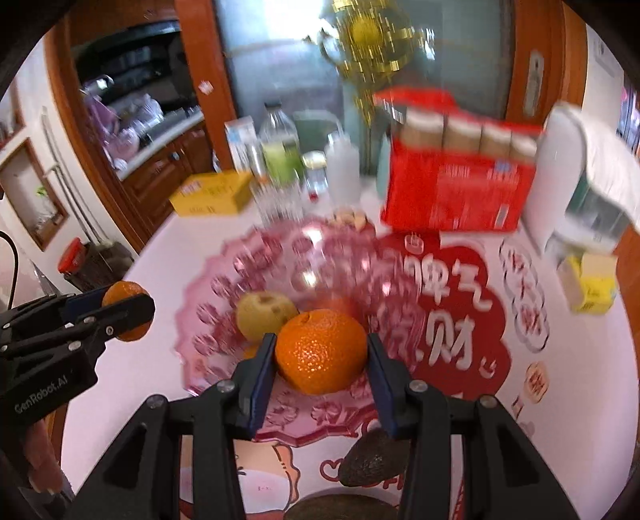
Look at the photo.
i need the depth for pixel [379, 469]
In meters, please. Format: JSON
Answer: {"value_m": 0.162}
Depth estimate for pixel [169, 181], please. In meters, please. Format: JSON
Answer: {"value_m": 1.177}
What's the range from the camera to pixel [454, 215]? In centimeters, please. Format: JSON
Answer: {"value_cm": 34.9}
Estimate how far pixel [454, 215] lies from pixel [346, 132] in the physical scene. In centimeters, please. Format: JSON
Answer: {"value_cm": 30.2}
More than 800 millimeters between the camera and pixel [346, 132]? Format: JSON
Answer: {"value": false}
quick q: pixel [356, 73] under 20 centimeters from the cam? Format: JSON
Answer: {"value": false}
